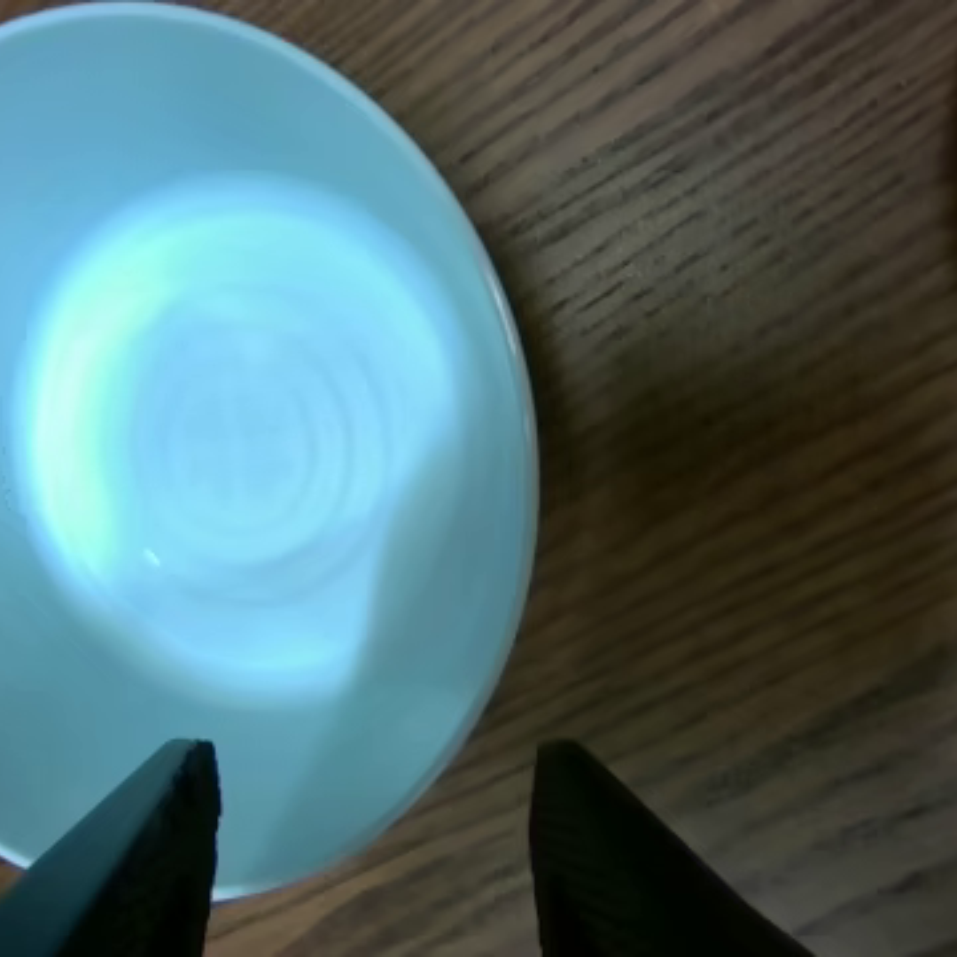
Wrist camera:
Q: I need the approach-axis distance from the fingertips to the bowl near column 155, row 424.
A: 8.1 cm.
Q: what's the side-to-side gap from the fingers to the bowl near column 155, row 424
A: 3.9 cm to the left.
